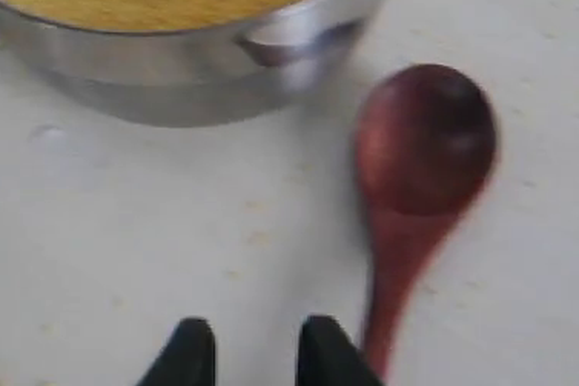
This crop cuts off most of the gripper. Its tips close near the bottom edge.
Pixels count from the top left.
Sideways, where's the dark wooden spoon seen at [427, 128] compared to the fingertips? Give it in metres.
right by 0.05 metres

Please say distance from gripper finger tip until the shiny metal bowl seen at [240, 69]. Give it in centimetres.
approximately 9 centimetres

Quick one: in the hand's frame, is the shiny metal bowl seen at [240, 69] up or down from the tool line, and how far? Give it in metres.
up by 0.03 metres

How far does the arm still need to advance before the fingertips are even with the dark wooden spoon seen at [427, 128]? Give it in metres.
approximately 0.11 metres

